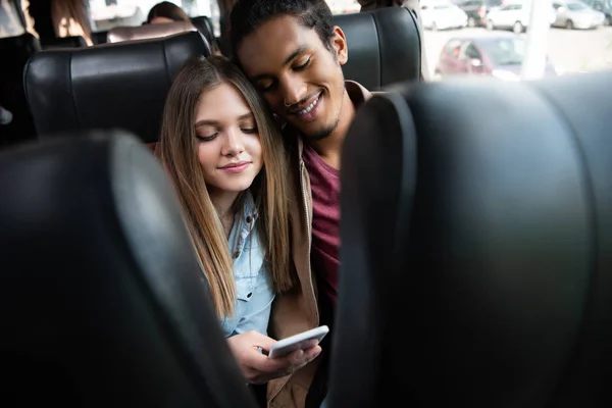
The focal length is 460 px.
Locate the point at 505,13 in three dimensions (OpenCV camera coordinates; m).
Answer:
(1.06, -1.02, 2.48)

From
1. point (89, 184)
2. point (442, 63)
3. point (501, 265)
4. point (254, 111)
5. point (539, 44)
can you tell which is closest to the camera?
point (89, 184)

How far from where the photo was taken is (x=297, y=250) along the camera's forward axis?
3.09 ft

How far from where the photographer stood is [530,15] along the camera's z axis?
2031mm

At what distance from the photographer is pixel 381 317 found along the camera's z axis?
1.23 feet

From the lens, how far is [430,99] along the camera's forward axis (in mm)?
344

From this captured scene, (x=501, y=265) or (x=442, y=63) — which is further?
(x=442, y=63)

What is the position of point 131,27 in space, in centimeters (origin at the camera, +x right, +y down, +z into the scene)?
(-80, -81, 211)

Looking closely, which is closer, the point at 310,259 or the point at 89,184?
the point at 89,184

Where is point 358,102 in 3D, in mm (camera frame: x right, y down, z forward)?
(126, -243, 1112)

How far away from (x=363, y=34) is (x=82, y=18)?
2779 millimetres

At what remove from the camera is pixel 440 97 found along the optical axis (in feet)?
1.13

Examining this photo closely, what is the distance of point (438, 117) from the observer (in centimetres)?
34

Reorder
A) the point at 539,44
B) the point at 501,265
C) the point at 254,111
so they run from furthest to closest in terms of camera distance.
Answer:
1. the point at 539,44
2. the point at 254,111
3. the point at 501,265

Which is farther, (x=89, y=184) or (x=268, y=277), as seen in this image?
(x=268, y=277)

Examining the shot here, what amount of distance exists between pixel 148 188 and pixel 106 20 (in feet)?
16.8

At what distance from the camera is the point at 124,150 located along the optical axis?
1.01 feet

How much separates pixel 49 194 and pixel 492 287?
31 cm

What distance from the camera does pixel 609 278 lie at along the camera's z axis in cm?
37

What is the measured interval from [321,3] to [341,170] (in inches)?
32.3

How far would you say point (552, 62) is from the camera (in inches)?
82.2

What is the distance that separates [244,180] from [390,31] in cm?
97

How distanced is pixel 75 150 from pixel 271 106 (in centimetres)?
72
